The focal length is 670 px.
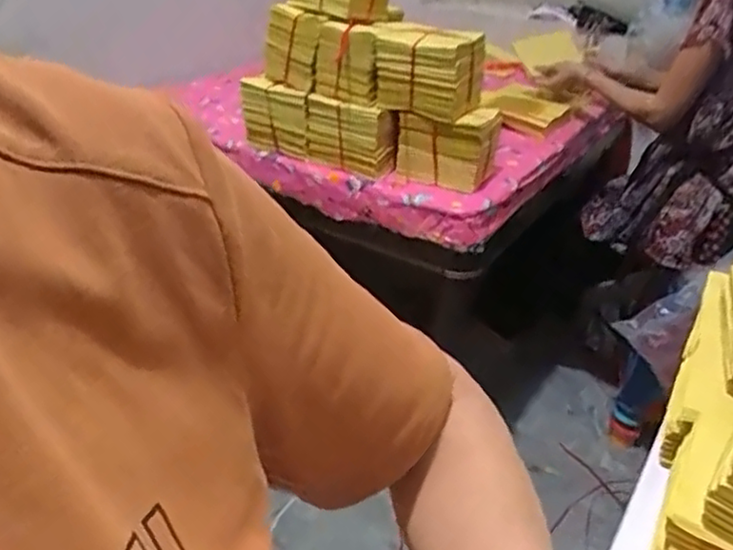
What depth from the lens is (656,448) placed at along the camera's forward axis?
0.628 metres

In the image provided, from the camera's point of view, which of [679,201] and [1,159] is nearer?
[1,159]

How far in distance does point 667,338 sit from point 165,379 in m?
1.568

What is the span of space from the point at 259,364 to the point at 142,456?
6.0 cm

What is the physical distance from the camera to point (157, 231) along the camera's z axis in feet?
0.651

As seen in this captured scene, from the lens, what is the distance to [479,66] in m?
1.261

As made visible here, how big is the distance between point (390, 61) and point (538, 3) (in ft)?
3.669

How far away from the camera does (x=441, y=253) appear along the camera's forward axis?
1.305 metres

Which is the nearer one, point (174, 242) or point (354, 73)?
point (174, 242)

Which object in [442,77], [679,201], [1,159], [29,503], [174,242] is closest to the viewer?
[29,503]

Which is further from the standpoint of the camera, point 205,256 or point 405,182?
point 405,182

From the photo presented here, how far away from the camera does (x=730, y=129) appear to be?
1432 millimetres

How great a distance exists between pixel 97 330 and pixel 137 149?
0.176 feet

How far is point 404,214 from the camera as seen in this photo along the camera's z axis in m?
1.321

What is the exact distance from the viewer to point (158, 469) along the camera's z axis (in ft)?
0.619

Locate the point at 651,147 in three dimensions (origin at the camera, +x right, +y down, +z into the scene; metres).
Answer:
(0.786, -0.353, 1.859)

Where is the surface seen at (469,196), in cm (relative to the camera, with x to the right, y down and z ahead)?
(19.9, -15.1, 129.8)

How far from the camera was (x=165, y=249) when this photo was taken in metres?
0.200

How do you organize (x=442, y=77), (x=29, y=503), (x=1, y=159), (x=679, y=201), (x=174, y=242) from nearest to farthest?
1. (x=29, y=503)
2. (x=1, y=159)
3. (x=174, y=242)
4. (x=442, y=77)
5. (x=679, y=201)

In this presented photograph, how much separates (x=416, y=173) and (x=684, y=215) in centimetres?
64.5

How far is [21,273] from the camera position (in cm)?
16.7

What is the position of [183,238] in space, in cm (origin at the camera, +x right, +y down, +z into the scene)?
(-5.5, -1.1, 20.4)

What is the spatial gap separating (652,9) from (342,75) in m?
1.171
